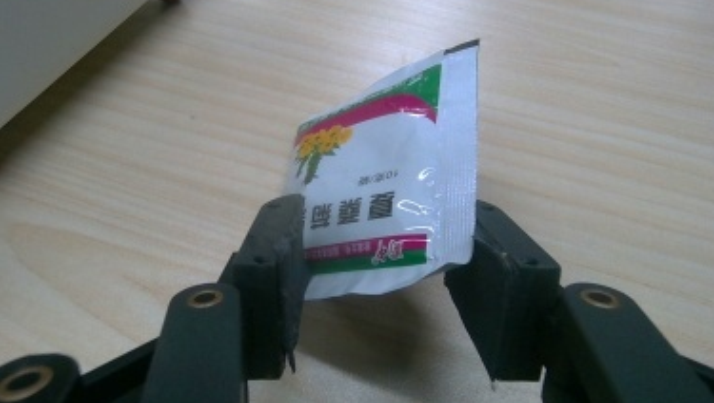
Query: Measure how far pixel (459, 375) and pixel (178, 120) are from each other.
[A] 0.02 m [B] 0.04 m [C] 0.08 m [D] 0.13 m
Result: [D] 0.13 m
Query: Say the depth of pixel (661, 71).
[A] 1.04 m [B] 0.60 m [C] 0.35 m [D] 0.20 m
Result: [D] 0.20 m
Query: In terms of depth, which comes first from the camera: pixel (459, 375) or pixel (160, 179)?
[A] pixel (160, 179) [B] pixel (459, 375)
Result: [B] pixel (459, 375)
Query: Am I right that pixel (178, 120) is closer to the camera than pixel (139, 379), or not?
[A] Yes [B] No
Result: [B] No
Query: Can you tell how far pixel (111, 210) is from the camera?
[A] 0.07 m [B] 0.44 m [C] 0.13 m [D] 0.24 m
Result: [C] 0.13 m
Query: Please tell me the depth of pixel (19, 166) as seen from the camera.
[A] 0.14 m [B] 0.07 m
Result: [A] 0.14 m
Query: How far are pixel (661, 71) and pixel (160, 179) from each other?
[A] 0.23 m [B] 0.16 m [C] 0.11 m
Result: [A] 0.23 m
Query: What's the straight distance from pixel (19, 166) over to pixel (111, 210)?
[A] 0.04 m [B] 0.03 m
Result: [A] 0.04 m
